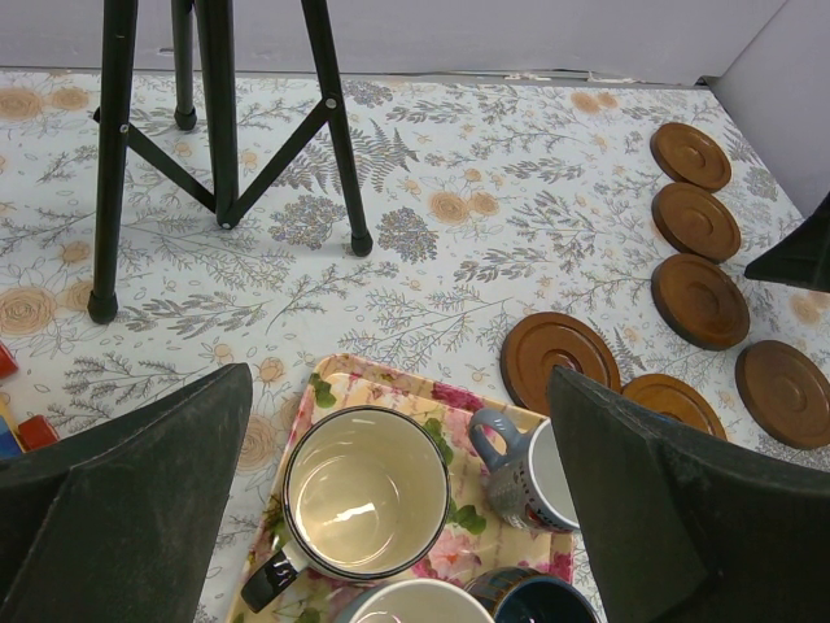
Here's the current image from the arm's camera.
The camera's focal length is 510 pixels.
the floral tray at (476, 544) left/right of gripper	Right
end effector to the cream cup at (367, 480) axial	54 millimeters
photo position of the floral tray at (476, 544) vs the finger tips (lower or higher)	Lower
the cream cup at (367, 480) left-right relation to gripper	Left
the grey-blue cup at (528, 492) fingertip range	187 millimeters
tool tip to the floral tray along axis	22 millimeters
